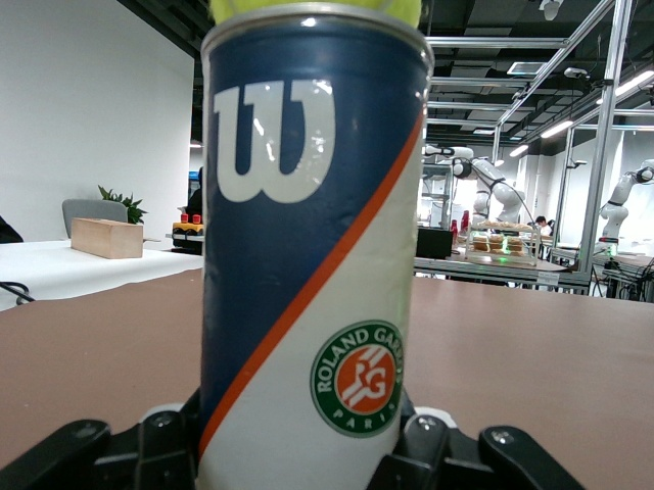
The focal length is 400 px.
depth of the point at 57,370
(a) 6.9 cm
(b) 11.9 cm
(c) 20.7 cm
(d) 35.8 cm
d
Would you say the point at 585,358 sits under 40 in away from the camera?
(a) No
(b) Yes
b
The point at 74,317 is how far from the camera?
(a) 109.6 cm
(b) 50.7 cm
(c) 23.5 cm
b
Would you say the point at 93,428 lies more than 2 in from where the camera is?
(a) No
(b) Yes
b
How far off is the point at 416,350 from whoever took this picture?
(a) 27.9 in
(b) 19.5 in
b
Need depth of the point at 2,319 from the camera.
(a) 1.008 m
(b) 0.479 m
b
